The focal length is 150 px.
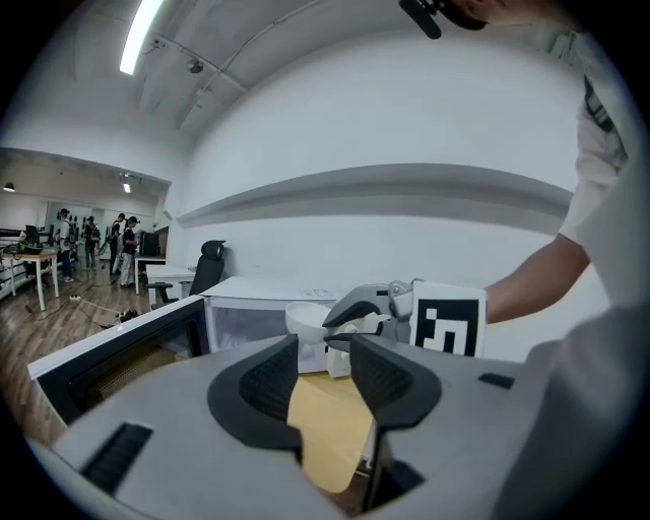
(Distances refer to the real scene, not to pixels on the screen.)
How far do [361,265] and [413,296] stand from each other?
1.998ft

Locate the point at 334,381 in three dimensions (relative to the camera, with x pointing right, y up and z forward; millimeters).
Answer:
(30, -368, 391)

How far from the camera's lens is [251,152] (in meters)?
0.939

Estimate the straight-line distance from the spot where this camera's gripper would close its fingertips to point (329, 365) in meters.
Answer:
0.399

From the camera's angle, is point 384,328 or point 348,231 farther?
point 348,231

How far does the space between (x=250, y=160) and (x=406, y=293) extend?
1257mm

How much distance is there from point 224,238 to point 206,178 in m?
0.802

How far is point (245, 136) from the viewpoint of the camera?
1.021m

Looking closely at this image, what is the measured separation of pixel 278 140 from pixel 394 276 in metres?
1.042

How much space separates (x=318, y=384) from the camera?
14.81 inches

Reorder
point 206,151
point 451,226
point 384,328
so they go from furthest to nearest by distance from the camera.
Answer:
point 206,151
point 451,226
point 384,328

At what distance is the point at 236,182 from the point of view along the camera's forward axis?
0.999m

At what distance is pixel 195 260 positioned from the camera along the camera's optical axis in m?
1.688

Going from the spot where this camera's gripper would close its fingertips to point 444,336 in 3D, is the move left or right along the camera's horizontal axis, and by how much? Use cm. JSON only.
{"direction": "right", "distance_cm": 8.4}

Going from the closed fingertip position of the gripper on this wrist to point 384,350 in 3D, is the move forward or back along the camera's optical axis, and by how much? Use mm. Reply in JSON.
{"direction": "back", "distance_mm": 30}

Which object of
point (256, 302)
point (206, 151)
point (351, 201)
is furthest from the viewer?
point (206, 151)

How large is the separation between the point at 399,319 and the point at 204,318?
41.4cm

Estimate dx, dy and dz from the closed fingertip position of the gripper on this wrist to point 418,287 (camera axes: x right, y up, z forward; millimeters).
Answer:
(76, 28, 13)

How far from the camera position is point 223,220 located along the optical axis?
1340 millimetres

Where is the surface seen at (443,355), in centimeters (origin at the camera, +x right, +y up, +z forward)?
(6.2, -5.1, 6.1)

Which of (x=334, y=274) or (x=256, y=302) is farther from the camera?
(x=334, y=274)

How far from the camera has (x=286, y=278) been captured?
93.8cm

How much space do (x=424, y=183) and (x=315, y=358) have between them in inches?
32.36

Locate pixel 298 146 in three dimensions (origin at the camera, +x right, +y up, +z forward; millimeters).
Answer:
(-147, 624, 723)

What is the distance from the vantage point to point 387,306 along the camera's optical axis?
169 mm

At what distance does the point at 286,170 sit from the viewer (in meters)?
0.750

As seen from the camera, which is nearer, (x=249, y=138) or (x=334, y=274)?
(x=334, y=274)
